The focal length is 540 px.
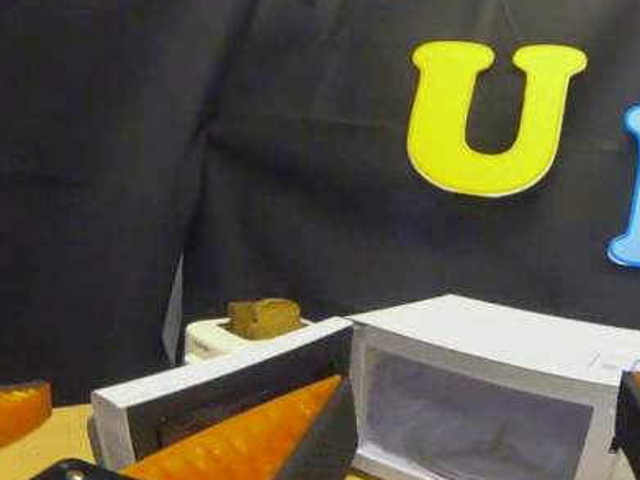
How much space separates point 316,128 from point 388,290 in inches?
16.07

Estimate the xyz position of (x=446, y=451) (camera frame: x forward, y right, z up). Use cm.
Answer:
(57.0, 12.8, -28.8)

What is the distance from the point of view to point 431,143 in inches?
36.75

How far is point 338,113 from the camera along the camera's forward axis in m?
1.060

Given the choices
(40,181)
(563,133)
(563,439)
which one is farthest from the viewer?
(40,181)

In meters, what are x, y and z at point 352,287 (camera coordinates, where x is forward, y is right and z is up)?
(1.018, 0.060, -0.104)

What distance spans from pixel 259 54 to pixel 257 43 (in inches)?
1.66

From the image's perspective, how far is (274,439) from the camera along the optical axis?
5.11 inches

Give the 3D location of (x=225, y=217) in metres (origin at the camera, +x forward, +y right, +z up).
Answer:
(1.167, -0.214, 0.052)

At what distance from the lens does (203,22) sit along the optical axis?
3.807ft

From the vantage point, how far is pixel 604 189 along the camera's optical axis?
2.474 feet

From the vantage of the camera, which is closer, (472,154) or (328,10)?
(472,154)

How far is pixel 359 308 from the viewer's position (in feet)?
3.310

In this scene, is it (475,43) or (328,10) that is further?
(328,10)

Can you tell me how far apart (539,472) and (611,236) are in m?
0.451

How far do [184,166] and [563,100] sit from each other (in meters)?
0.856

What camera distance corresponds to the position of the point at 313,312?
3.497ft

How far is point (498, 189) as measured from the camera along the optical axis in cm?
85.7

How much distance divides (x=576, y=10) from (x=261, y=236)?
0.826 meters

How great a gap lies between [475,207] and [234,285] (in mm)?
561

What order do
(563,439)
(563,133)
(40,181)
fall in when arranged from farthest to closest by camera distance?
1. (40,181)
2. (563,133)
3. (563,439)

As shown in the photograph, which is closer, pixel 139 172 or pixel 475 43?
pixel 475 43

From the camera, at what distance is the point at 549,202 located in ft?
2.655
